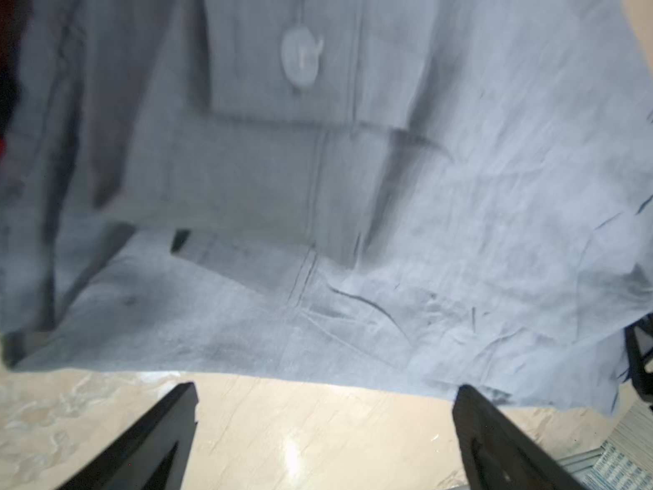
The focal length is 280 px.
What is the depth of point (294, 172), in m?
0.114
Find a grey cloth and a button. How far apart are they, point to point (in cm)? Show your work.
Grey cloth: pixel (438, 215), depth ≈ 14.3 cm
Button: pixel (303, 49), depth ≈ 9.9 cm
Gap in the image plane ≈ 8.4 cm
Depth gap = 14.3 - 9.9 = 4.4 cm
Straight-line distance = √(gap in the image plane² + depth gap²) = √(8.4² + 4.4²) = 9.5 cm
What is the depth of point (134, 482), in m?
0.063
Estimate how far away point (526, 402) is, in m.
0.293
